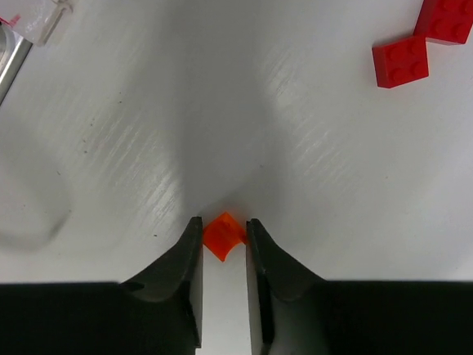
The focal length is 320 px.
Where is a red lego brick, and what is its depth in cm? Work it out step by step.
Location: (400, 60)
Edge pixels: (395, 42), (407, 82)
Span in pixels = √((407 − 395)² + (82 − 42)²) = 42 px
Actual span ≈ 1.6 cm
Depth = focal length × actual span / span in pixels = 320 × 1.6 / 42 = 12.2 cm
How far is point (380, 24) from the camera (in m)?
0.12
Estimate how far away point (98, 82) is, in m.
0.13
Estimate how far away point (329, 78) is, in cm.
12.9
